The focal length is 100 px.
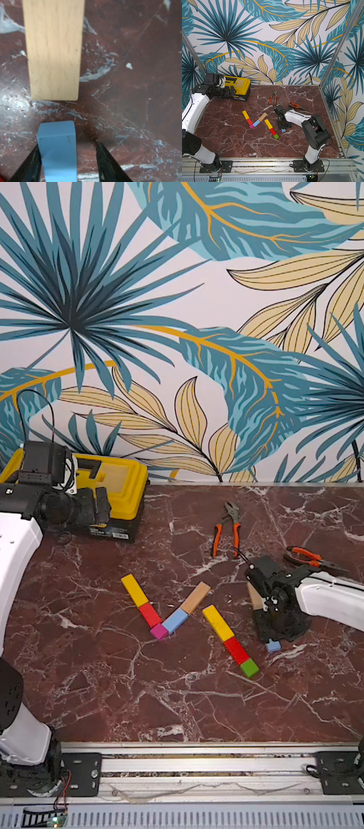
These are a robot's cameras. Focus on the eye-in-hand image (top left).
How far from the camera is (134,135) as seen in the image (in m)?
0.111

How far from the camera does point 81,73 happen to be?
0.246 ft

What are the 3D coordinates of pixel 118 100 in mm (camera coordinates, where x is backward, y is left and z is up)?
(-92, -21, -7)

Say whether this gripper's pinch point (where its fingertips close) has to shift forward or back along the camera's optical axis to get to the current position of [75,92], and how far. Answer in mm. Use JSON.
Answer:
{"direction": "back", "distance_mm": 30}

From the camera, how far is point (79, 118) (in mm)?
88

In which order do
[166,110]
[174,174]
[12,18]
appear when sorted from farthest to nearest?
[174,174] → [166,110] → [12,18]

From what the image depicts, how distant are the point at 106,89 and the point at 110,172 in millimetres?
52

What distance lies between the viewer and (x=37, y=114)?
0.077 meters

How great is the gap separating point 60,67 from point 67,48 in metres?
0.010

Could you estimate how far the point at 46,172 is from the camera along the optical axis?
0.268ft

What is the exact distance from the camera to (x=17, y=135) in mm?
79

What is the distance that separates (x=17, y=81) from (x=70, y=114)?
0.047m

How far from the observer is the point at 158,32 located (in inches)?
3.13

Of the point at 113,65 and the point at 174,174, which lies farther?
the point at 174,174

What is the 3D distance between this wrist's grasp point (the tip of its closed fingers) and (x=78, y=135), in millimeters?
14

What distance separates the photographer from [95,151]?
0.351ft

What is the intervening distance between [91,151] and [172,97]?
8.5cm

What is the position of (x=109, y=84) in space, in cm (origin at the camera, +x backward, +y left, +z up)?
(-8.4, -1.3, 0.5)

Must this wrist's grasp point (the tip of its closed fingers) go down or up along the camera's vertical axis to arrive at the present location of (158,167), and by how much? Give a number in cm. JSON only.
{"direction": "down", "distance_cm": 3.3}

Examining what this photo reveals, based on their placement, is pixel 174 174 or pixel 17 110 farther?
pixel 174 174

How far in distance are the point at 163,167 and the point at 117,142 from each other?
0.240ft

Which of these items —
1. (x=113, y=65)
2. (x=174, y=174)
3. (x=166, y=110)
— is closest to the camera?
(x=113, y=65)

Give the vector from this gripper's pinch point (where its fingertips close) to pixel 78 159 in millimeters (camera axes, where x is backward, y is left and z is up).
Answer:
(-12, -7, -16)

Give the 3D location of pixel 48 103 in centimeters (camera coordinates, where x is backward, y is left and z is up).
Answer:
(-7.7, 3.4, -0.9)

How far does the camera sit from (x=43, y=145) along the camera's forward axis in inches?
2.83

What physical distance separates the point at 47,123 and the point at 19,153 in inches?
1.75

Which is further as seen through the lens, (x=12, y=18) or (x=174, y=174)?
(x=174, y=174)
